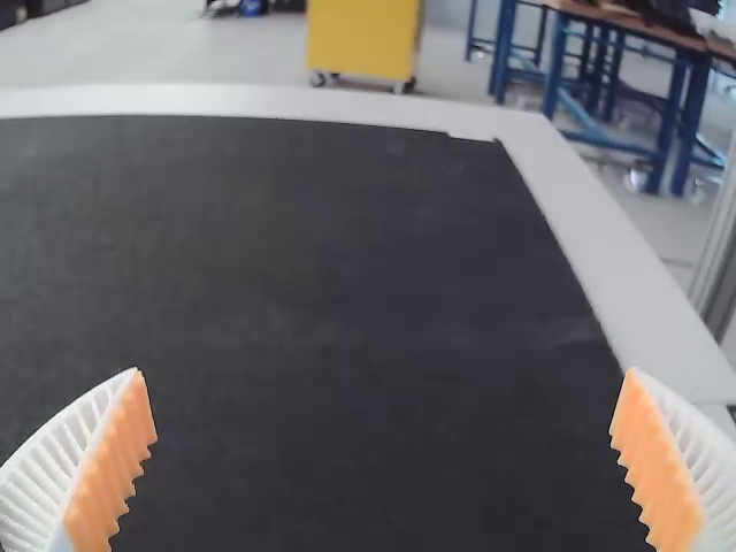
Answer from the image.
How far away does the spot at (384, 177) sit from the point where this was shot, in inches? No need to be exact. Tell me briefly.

Estimated at 28 inches.

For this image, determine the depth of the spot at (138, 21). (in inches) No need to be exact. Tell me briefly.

Maybe 226 inches.

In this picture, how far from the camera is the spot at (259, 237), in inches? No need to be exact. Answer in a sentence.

It's 22 inches away.

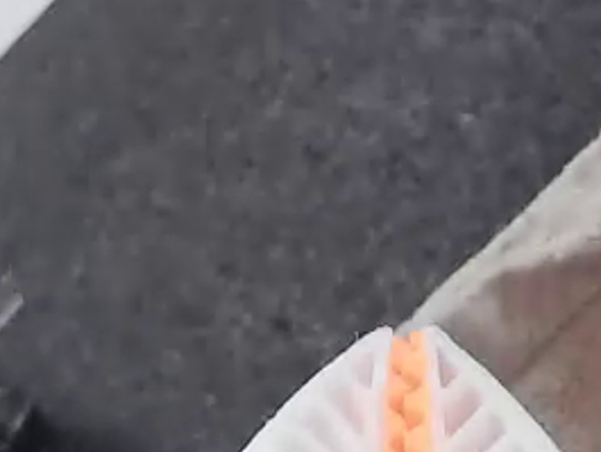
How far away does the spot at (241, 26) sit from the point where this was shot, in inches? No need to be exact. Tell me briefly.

Estimated at 14 inches.

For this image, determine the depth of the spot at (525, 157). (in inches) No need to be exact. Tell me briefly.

Maybe 10 inches.

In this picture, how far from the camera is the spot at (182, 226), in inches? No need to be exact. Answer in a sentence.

It's 13 inches away.

